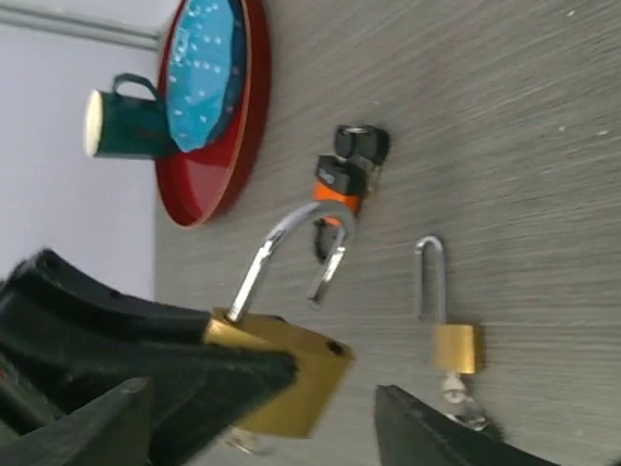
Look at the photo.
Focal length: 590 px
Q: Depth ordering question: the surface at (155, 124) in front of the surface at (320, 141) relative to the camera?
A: nope
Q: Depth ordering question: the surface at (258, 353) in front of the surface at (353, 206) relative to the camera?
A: yep
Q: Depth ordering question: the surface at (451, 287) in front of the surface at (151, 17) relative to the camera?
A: yep
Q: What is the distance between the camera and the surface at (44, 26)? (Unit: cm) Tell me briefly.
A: Close to 76.8 cm.
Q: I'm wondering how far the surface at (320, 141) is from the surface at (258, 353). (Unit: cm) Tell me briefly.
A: It's about 25.7 cm.
